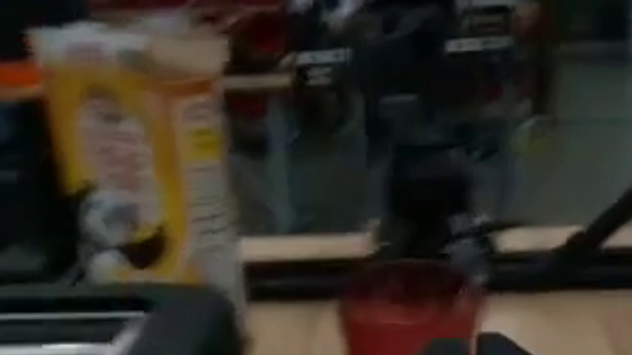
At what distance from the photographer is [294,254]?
86.5 cm

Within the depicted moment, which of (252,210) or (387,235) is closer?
(387,235)

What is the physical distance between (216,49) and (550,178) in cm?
334.6

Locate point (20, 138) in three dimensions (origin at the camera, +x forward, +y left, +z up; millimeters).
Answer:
(3228, 1270, 157)

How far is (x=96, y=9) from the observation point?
4206 millimetres

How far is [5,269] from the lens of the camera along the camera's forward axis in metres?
3.01

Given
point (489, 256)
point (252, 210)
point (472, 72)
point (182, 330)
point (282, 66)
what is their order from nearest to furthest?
point (182, 330) < point (472, 72) < point (489, 256) < point (282, 66) < point (252, 210)

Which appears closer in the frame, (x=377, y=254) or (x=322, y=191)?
(x=377, y=254)

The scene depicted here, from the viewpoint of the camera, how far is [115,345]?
382 millimetres

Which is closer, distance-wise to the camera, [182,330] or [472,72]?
[182,330]

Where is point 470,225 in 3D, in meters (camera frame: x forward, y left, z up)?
(0.730, -0.168, -0.052)

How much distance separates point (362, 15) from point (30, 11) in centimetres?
421.0

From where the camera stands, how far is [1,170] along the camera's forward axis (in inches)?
112.77

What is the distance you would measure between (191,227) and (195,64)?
0.441 ft

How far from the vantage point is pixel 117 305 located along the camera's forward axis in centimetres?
43.1

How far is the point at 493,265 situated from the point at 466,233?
0.05 m

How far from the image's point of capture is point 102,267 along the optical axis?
0.69m

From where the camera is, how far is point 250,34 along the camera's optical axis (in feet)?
10.37

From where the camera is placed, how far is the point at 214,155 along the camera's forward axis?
0.59m

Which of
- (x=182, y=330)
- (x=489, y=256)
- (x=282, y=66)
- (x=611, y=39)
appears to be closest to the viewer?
(x=182, y=330)

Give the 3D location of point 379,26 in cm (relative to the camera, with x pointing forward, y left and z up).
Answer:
(53.3, -5.0, 11.4)

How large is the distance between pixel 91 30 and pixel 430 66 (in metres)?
0.27

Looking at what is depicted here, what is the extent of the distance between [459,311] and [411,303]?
0.04 metres
